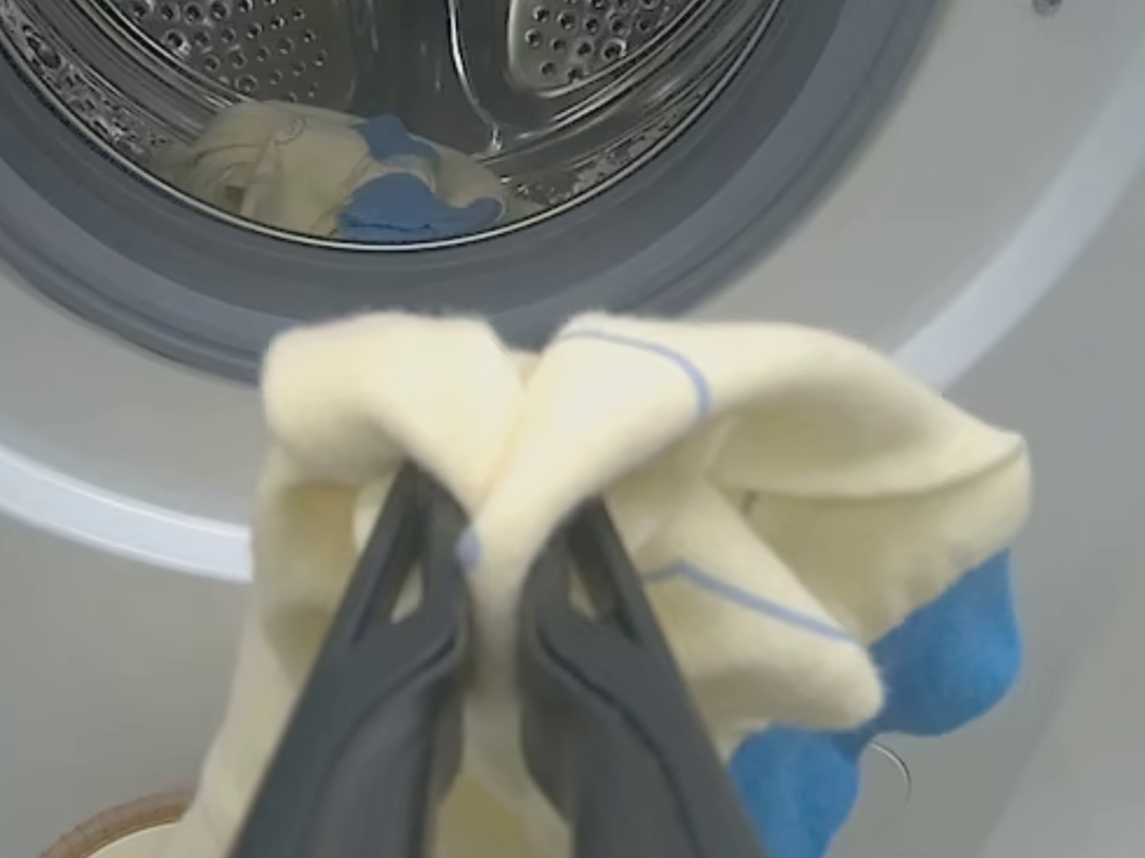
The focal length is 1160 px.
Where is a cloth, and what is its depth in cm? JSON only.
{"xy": [321, 174], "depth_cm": 42.0}
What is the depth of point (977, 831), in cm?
55.9
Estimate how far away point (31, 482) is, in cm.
41.8
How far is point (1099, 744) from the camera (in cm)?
65.1
